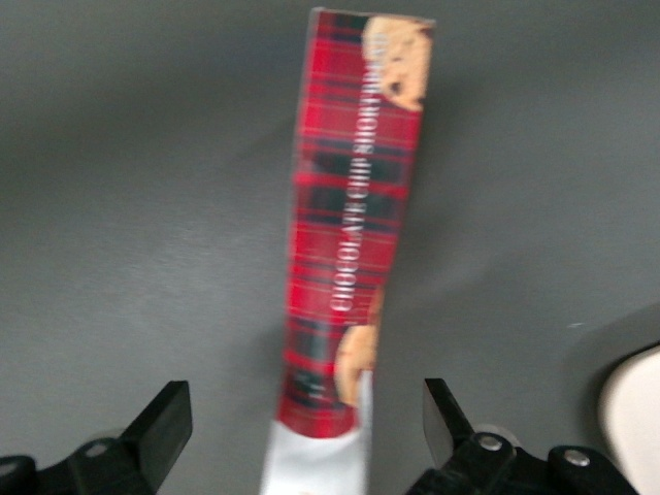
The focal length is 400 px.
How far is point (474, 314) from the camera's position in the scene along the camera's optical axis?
0.763ft

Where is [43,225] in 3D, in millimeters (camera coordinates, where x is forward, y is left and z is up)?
(227, 165, 16)

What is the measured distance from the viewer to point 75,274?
0.229 metres

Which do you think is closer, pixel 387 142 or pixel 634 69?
pixel 387 142

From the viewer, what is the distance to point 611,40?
22.3cm

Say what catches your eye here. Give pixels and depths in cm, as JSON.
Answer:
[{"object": "carton", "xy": [356, 259], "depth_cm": 15.0}]

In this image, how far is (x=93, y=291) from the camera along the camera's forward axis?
0.230 m

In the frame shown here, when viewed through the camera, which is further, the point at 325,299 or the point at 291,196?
the point at 291,196

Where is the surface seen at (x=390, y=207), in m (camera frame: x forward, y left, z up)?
(0.148, -0.021, 0.017)

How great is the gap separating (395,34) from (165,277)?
6.85 inches

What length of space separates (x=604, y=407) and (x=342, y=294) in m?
0.193

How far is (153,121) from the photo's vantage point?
22.3cm

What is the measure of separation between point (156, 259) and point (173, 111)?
0.084 meters

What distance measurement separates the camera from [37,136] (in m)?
0.223

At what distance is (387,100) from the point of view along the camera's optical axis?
142 mm

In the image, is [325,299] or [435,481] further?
[325,299]

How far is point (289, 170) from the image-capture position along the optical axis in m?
0.226

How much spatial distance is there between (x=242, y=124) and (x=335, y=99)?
97 mm
